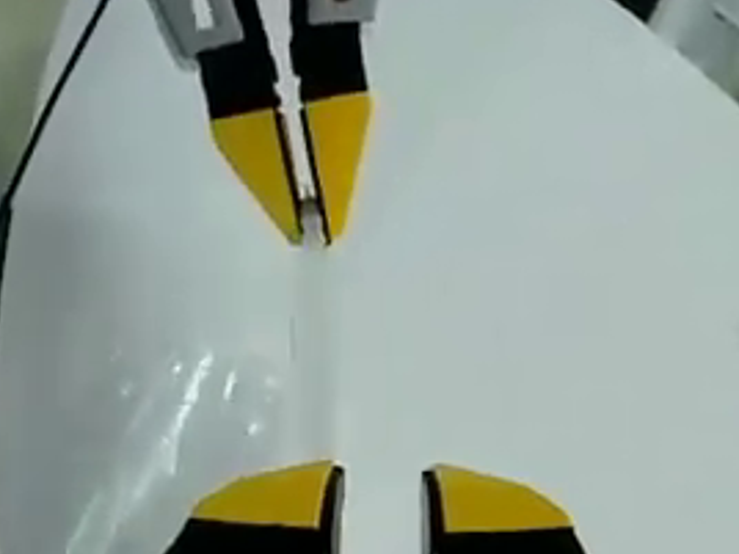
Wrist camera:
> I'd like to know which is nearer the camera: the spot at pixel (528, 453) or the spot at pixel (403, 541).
the spot at pixel (403, 541)
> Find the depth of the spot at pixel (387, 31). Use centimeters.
66.2 centimeters
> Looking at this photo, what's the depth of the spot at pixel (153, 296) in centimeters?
32.7 centimeters
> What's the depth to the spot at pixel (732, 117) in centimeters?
92.6 centimeters
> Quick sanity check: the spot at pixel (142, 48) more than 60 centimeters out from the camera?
nope
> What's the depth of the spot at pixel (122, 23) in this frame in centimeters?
50.7 centimeters
